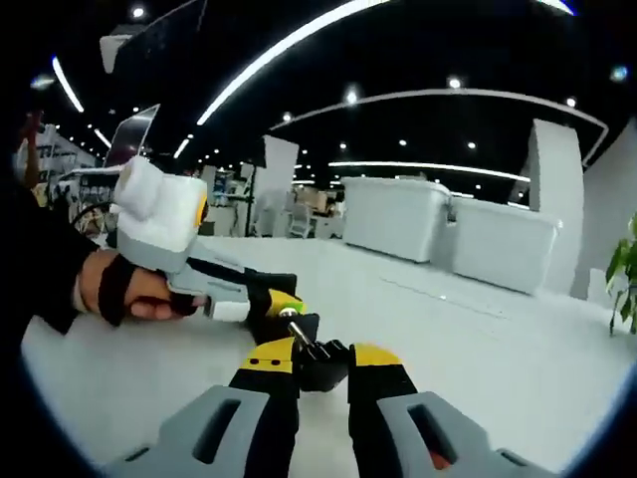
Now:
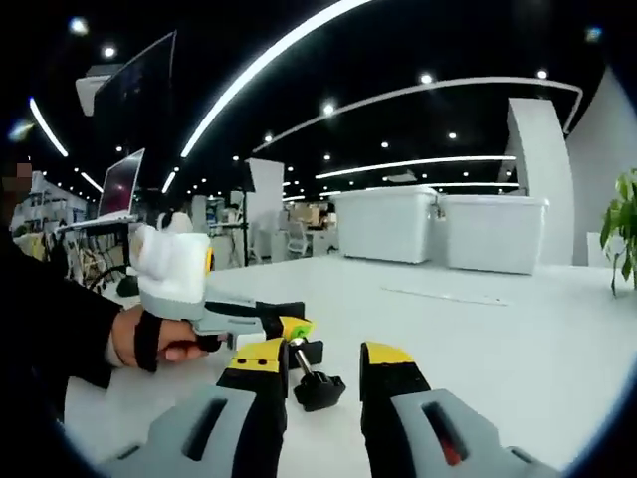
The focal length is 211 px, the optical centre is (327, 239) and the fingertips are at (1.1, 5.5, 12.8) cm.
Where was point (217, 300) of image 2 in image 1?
[202, 257]
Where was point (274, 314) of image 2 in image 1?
[263, 285]
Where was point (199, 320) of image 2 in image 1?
[176, 274]
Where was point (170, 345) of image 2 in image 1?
[139, 299]
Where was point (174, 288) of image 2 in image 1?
[156, 232]
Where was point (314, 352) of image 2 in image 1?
[308, 325]
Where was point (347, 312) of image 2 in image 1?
[343, 296]
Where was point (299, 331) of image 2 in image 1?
[289, 305]
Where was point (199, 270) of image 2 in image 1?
[187, 216]
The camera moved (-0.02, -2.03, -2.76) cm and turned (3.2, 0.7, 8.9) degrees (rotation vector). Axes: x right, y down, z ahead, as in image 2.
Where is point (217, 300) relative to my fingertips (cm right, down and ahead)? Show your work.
Same point in image 1: (202, 257)
Lens distortion: too large to triangulate
Depth by eye ≈ 20.1 cm
Right of the camera ≈ -12.0 cm
Down from the camera ≈ 6.7 cm
Offset = (right, down, depth) − fingertips = (-12.0, 6.7, 20.1) − (1.1, 5.5, 12.8) = (-13.1, 1.2, 7.3) cm
Would the fingertips close on that exact spot? no
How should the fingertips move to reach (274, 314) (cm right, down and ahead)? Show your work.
Same point in image 1: (263, 285)
Lens distortion: small
With the camera's turn undone = (263, 285) rotated by (-3.2, -0.7, -8.9) degrees = (268, 307)
Shift in y = 307 − 314 = -7 px, too small to triangulate
Depth by eye ≈ 21.6 cm
Right of the camera ≈ -5.8 cm
Down from the camera ≈ 8.2 cm
Offset = (right, down, depth) − fingertips = (-5.8, 8.2, 21.6) − (1.1, 5.5, 12.8) = (-6.9, 2.7, 8.8) cm
Would the fingertips close on that exact spot? no
